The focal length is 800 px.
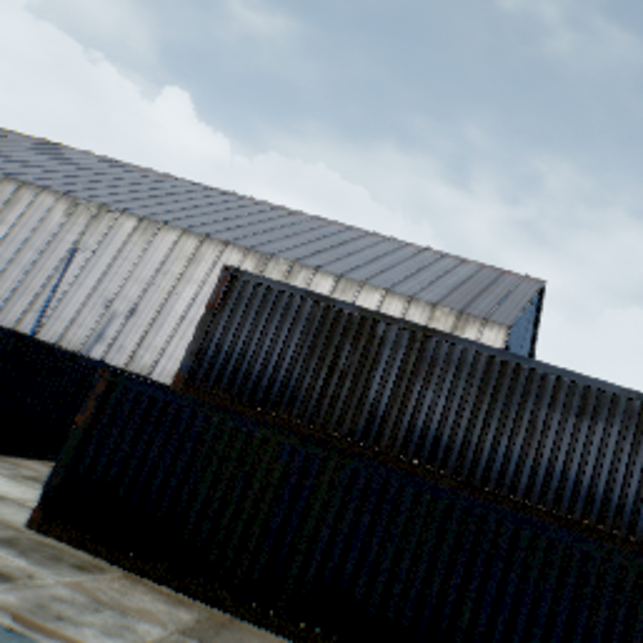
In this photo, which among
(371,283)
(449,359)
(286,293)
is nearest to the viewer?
(449,359)

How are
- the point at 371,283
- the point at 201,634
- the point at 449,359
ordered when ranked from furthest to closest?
the point at 371,283, the point at 449,359, the point at 201,634

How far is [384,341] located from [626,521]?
20.1 feet

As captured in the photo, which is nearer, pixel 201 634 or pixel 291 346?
pixel 201 634

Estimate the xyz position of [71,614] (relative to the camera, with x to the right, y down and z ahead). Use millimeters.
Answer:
(-3147, 3719, 12238)

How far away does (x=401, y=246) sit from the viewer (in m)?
55.4

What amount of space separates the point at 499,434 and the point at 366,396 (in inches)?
116

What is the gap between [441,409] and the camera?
1726cm

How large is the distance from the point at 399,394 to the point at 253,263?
30505mm

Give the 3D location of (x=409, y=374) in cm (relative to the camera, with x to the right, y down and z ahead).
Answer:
(200, 104, 1762)

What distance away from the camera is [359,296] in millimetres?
44966

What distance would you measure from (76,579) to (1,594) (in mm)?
2022

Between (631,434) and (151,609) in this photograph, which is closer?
(151,609)

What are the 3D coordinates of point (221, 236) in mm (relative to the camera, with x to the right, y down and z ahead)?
(-5610, -5336, 49135)

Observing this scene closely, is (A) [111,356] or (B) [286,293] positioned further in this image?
(A) [111,356]

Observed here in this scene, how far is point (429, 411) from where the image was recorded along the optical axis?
56.9 feet

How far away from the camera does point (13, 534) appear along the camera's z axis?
15.7 m

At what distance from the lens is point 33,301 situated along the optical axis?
49.0 m

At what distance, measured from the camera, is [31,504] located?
61.6 ft

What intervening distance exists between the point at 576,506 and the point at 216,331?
28.5ft

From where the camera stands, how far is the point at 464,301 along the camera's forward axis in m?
45.3

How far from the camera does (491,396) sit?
17.0 m

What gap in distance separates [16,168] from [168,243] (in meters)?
14.3
